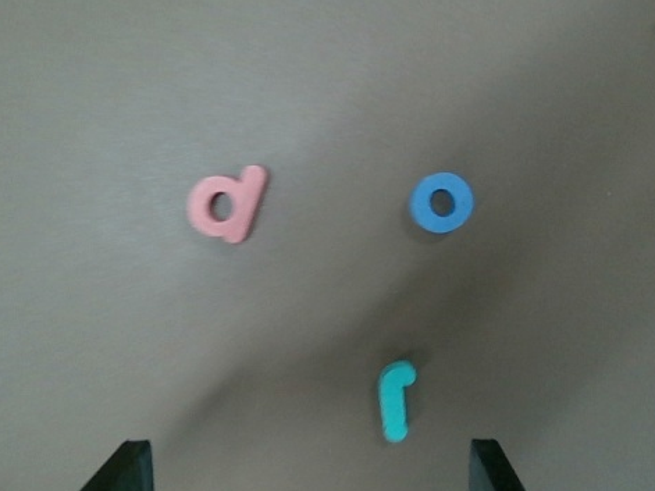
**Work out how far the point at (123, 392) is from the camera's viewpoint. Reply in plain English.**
Measured from the camera, the point at (123, 392) is 23.1 cm away.

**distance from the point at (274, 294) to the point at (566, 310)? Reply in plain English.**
The direct distance between the point at (274, 294) and the point at (566, 310) works out to 12.9 cm.

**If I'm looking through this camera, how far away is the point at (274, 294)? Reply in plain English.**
In this image, the depth of the point at (274, 294) is roughly 22.9 cm.

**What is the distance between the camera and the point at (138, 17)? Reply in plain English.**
In camera coordinates, the point at (138, 17) has a depth of 21.6 cm.

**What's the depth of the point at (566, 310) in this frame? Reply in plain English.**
The point at (566, 310) has a depth from the camera of 23.4 cm.

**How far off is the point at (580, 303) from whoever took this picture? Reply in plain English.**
The depth of the point at (580, 303) is 23.4 cm.

